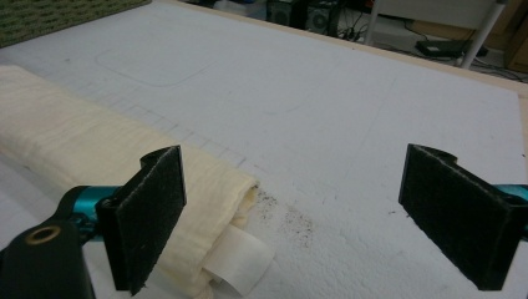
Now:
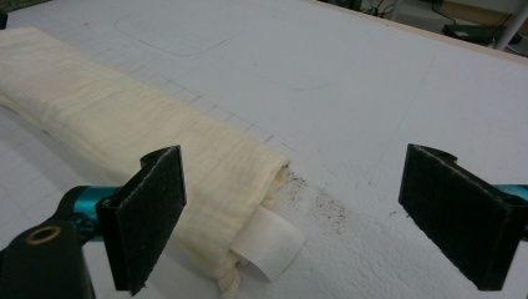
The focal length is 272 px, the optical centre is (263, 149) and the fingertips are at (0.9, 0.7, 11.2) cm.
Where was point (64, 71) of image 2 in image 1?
[45, 108]
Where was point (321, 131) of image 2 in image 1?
[291, 151]
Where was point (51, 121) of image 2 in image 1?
[32, 156]
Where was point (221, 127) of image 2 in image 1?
[195, 153]
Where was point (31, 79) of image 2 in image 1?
[14, 116]
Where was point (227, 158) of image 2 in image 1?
[200, 183]
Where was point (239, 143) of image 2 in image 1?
[212, 168]
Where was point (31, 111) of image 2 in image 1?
[13, 148]
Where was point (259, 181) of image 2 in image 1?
[228, 202]
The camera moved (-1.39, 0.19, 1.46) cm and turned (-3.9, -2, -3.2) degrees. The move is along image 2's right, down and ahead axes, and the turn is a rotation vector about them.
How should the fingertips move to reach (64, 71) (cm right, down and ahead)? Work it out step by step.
Match in image 1: (45, 108)
Lens distortion: small
Corrected for the turn = (45, 108) rotated by (3.9, 2, 3.2) degrees = (60, 78)
Disparity in y = 78 - 71 = 7 px, too small to triangulate
Estimated depth ≈ 21.7 cm
Right of the camera ≈ -16.1 cm
Down from the camera ≈ -6.3 cm
From the fingertips = (right, down, depth) - fingertips = (-16.1, -6.3, 21.7) - (0.9, 0.7, 11.2) = (-17.0, -7.0, 10.5) cm
Between the fingers? no
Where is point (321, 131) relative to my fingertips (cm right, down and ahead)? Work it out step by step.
Match in image 1: (291, 151)
Lens distortion: small
Corrected for the turn = (291, 151) rotated by (3.9, 2, 3.2) degrees = (301, 134)
Disparity in x = 301 - 321 = -20 px
Pixels from centre = 301 - 263 = 38 px
Depth = (focal length · move right - pixels from centre · move ahead) / disparity = (272 · (-1.39) - 38 · 1.46) / (-20) = (-378.08 - 55.48) / (-20) = -433.56 / (-20) = 21.7 cm
Right of the camera = (x - centre x) · depth / focal length = (321 - 263) · 21.7 / 272 = 4.6 cm
Down from the camera = (y - centre y) · depth / focal length = (131 - 149) · 21.7 / 272 = -1.4 cm
From the fingertips = (right, down, depth) - fingertips = (4.6, -1.4, 21.7) - (0.9, 0.7, 11.2) = (3.7, -2.1, 10.5) cm
Between the fingers? no
